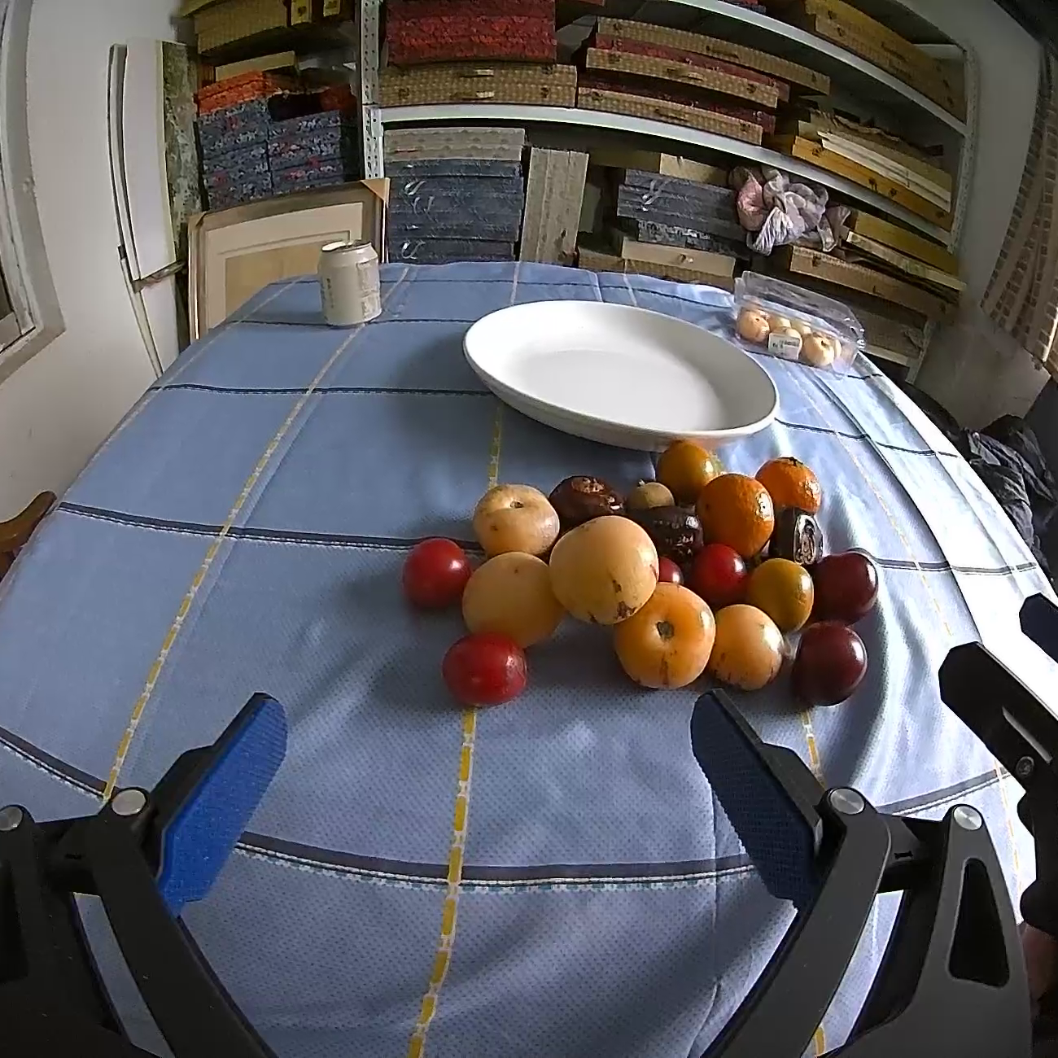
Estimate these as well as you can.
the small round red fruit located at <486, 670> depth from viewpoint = 18.6 cm
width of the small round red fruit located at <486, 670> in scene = 3.3 cm
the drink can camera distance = 43.0 cm
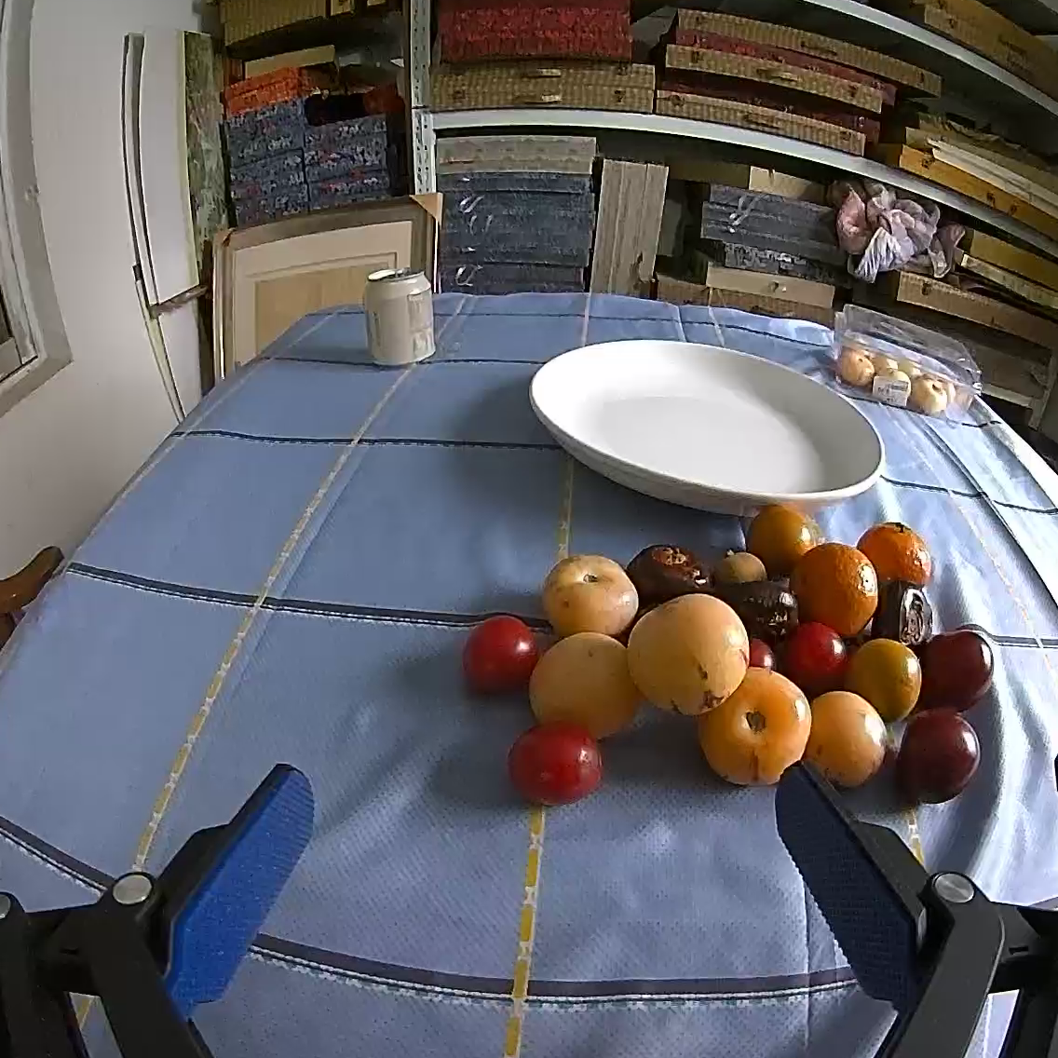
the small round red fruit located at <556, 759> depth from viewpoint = 19.1 cm
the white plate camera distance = 40.7 cm
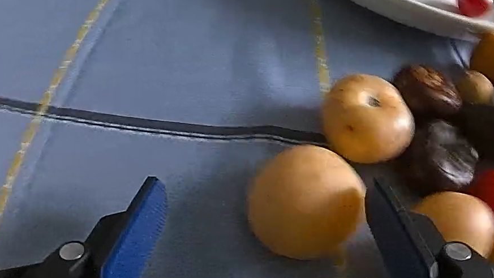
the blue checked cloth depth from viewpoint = 20.2 cm
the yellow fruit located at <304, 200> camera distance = 11.5 cm
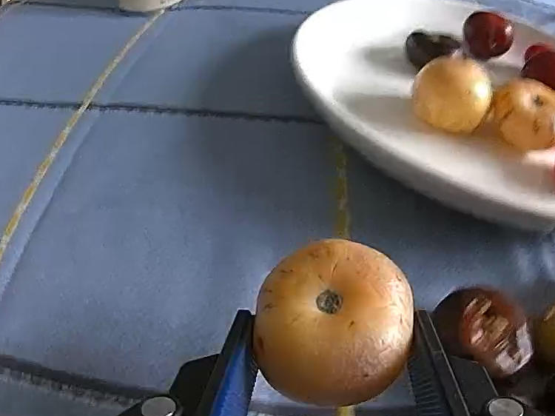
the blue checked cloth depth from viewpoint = 20.3 cm
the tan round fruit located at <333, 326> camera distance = 10.3 cm
